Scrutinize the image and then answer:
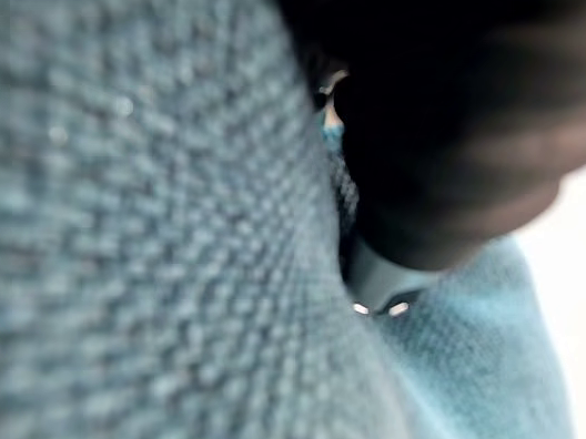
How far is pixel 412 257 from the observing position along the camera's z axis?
86mm

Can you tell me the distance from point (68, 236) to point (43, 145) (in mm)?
31

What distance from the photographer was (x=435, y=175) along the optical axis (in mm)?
66

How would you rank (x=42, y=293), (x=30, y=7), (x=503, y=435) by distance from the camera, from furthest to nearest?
1. (x=503, y=435)
2. (x=30, y=7)
3. (x=42, y=293)

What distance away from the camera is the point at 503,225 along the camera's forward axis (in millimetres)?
75

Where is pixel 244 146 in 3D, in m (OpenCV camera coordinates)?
(-0.011, -0.017, 0.083)

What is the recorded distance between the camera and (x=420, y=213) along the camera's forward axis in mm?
74

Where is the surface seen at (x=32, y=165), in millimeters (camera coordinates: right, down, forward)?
(-50, -10, 68)

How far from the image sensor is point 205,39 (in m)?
0.067

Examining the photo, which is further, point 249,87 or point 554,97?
point 249,87

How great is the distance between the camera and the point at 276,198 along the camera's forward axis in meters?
0.088

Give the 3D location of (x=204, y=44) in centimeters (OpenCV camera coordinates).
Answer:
(-1.8, -3.5, 7.2)

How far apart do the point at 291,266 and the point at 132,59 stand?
0.055 m

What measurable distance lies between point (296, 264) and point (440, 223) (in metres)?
0.033

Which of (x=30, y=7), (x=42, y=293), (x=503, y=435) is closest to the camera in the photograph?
(x=42, y=293)

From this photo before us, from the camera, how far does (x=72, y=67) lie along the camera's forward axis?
7.1cm

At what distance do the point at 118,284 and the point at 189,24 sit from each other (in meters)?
0.037

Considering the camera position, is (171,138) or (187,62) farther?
(187,62)

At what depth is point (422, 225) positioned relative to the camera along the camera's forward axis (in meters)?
0.077

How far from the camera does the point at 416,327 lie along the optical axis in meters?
0.093

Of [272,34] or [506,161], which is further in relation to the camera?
[272,34]

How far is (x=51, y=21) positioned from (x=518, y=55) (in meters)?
0.082
